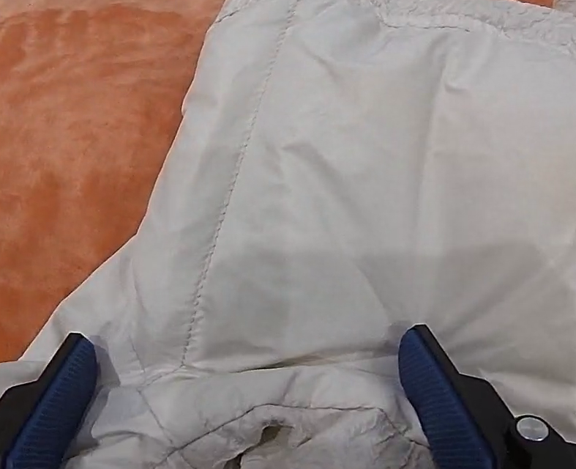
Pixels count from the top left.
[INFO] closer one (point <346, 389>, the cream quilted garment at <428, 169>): point <346, 389>
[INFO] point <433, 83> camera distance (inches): 5.4
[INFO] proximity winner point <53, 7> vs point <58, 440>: point <58, 440>
